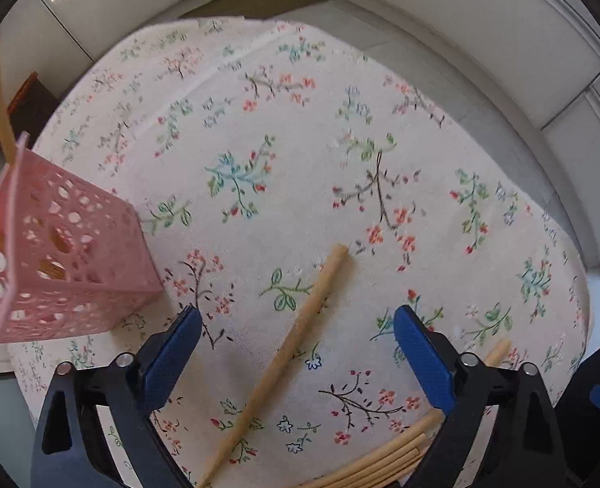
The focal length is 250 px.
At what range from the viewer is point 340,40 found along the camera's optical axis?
15.6 cm

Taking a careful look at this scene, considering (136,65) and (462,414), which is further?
(136,65)

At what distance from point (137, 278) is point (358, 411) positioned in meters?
0.138

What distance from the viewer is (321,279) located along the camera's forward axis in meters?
0.122

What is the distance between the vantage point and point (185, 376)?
0.393 feet

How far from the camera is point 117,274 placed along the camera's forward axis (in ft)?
0.309

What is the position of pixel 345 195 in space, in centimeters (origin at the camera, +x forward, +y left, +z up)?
(13.1, -2.5, 2.6)

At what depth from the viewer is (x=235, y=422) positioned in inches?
4.46

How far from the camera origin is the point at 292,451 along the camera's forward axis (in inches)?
4.24

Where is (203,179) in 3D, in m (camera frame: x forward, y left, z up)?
(0.139, 0.058, 0.039)

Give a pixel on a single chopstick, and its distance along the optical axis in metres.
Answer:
(275, 365), 0.117 metres

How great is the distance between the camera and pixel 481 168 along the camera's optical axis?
12.7cm

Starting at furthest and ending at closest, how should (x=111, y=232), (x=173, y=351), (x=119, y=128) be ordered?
(x=119, y=128)
(x=111, y=232)
(x=173, y=351)

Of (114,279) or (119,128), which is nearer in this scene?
(114,279)

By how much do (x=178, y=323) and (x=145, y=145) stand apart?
138mm

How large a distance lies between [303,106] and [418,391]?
18.6 cm

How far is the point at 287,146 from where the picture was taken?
0.139m

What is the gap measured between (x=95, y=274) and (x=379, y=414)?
0.517 feet
